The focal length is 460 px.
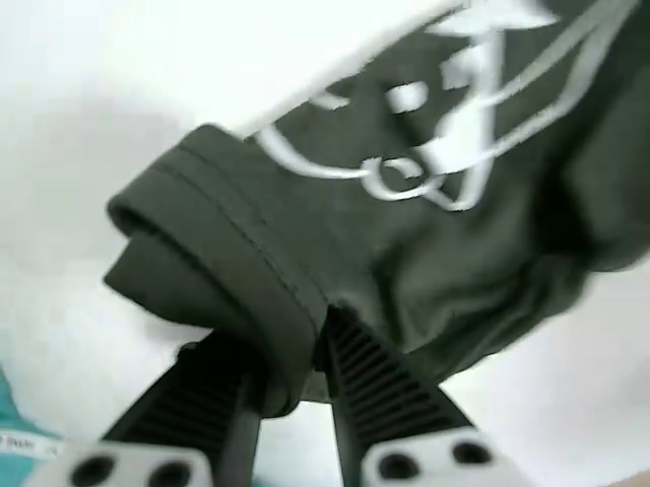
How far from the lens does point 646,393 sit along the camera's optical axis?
22.8cm

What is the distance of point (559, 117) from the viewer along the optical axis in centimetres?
16.1

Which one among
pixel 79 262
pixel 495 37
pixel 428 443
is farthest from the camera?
pixel 79 262

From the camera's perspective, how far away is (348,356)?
0.102 metres

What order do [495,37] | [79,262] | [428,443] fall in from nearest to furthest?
[428,443], [495,37], [79,262]

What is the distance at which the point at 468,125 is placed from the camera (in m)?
0.161

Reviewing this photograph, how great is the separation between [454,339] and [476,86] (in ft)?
0.325

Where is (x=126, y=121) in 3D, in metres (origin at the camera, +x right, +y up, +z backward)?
(-0.070, 0.044, -0.173)

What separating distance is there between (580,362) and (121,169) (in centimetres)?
22.2

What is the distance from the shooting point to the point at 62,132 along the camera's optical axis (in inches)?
6.92

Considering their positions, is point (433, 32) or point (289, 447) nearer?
point (433, 32)

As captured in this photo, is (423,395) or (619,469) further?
(619,469)

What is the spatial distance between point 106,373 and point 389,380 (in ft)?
0.613

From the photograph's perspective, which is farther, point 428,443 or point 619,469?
point 619,469

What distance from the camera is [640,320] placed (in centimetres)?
20.7

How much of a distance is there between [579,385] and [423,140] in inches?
6.05

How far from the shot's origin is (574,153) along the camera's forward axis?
0.163 metres

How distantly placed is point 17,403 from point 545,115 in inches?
10.90

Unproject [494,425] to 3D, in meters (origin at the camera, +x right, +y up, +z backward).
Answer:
(0.093, -0.097, -0.239)

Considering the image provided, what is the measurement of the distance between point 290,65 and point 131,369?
0.543ft

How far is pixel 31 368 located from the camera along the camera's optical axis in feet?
0.752

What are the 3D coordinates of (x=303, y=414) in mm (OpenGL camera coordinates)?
(-6, -92, -241)

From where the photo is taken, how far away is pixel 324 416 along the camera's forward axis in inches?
9.49
